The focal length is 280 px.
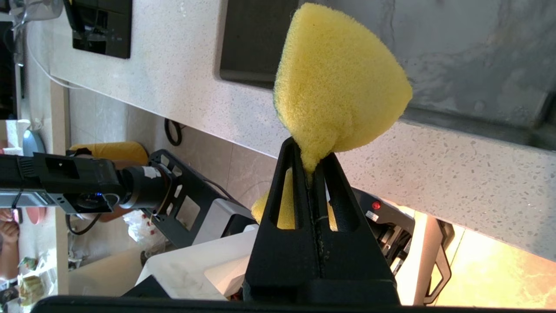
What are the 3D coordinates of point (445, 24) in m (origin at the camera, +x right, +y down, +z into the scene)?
(0.289, -0.230, 0.481)

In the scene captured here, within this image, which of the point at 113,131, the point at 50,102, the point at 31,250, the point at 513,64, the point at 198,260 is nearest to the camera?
the point at 198,260

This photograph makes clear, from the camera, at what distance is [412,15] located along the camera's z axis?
51.0 cm

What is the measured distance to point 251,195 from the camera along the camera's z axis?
1617mm

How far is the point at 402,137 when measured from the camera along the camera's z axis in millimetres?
341

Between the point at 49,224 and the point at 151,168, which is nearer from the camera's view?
the point at 151,168

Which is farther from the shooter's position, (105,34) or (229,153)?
(229,153)

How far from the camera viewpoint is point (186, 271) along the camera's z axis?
30.6cm

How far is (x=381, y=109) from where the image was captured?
4.47 inches

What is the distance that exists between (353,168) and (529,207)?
7.31 inches

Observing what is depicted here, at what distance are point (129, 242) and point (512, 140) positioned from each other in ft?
8.708

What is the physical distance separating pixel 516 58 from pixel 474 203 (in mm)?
283

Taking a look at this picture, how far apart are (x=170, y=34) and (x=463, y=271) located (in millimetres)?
1260

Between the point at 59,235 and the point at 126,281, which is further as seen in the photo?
the point at 126,281

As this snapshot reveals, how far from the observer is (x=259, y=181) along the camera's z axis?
62.44 inches

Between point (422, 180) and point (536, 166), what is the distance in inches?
4.08

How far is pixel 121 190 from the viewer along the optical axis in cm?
52.0

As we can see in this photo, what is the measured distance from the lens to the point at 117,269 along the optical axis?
1865 mm

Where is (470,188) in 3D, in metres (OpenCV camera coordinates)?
(0.211, 0.034, 0.306)

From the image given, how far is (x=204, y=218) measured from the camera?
0.555 metres

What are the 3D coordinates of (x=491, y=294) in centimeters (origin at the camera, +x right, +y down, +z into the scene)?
(78.0, 50.2, 101.7)

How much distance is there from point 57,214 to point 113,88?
711mm

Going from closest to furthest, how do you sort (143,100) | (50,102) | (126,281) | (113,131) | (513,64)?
(513,64)
(143,100)
(50,102)
(126,281)
(113,131)
